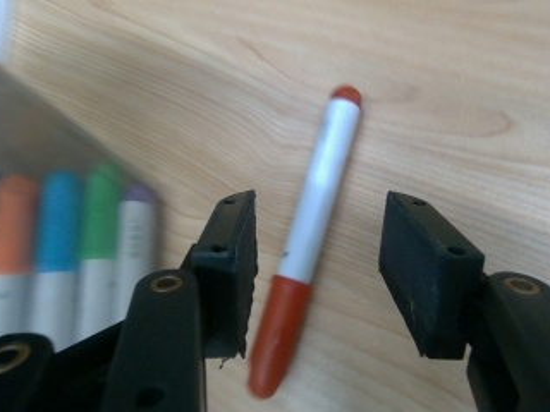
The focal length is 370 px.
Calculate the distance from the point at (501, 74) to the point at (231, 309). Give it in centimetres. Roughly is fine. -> Looks like 16 centimetres.
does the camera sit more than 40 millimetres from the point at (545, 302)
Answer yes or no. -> Yes
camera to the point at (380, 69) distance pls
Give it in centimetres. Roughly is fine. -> I'd estimate 18 centimetres.
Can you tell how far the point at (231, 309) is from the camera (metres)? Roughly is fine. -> That's 0.08 metres.
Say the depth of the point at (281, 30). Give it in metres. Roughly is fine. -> 0.20 metres from the camera.
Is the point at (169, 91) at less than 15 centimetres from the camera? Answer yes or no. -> No
